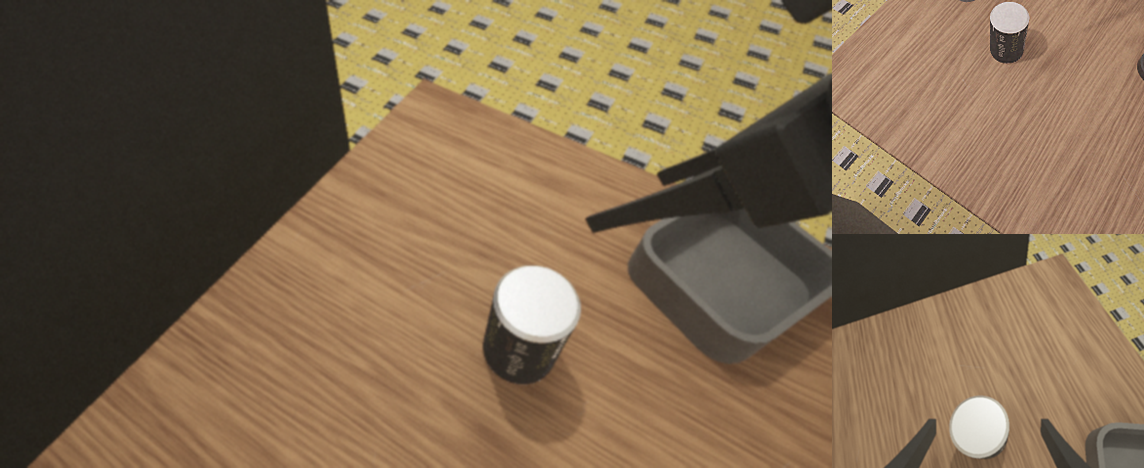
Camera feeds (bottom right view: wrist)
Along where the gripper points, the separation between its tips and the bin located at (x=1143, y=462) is 7.4in.
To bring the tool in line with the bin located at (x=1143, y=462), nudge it right.
